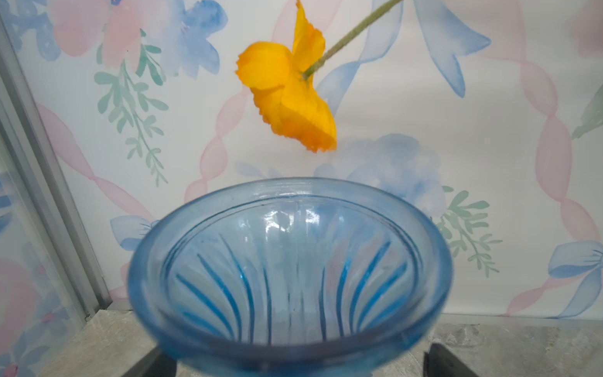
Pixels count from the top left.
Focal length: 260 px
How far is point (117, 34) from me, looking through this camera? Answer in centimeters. 27 cm
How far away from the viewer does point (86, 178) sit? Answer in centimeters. 32 cm
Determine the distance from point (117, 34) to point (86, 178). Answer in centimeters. 16 cm
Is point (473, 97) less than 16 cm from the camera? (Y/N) N
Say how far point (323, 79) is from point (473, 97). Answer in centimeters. 15 cm
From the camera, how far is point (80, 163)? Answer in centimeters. 31 cm
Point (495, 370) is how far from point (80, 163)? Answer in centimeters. 52 cm
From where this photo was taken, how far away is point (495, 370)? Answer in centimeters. 27 cm
